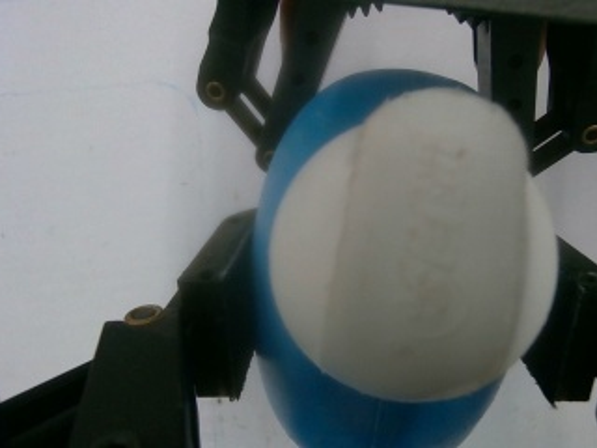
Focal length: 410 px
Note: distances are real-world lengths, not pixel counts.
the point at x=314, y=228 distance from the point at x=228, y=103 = 6 centimeters.
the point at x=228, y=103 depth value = 11 centimeters.
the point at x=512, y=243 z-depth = 6 centimeters.
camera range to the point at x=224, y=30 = 10 centimeters.
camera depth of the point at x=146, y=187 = 30 centimeters.
